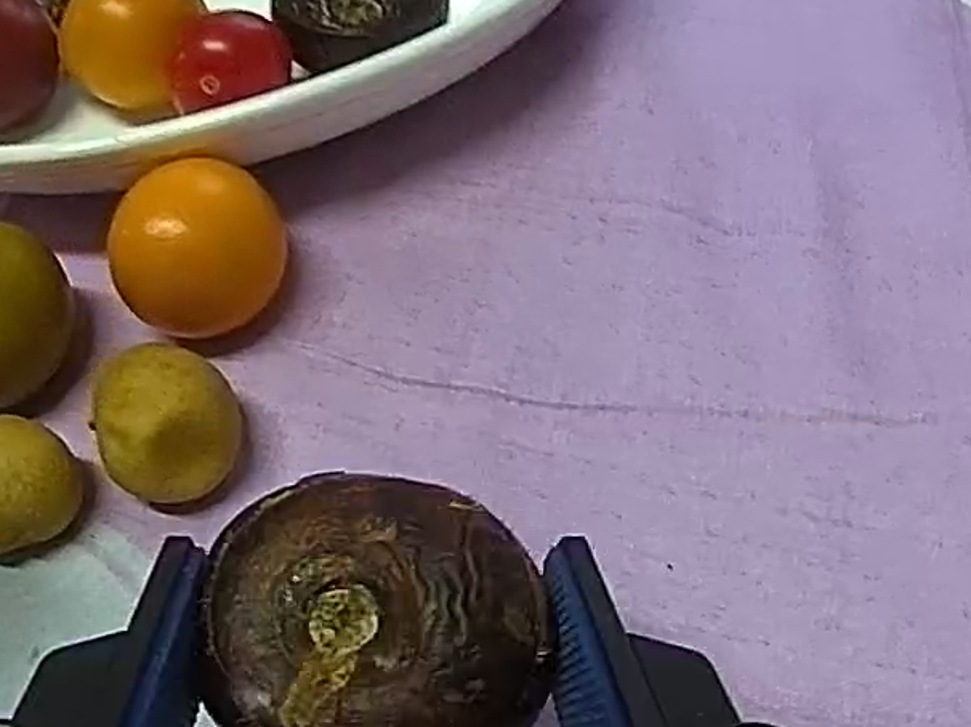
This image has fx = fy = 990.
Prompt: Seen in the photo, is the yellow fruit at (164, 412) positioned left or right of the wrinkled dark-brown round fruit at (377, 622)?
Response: left

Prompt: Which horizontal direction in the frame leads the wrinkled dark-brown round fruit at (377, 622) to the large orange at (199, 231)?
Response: left

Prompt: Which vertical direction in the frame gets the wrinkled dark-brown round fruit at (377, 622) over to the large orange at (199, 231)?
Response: up

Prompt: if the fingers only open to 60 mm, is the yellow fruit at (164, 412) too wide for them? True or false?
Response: false

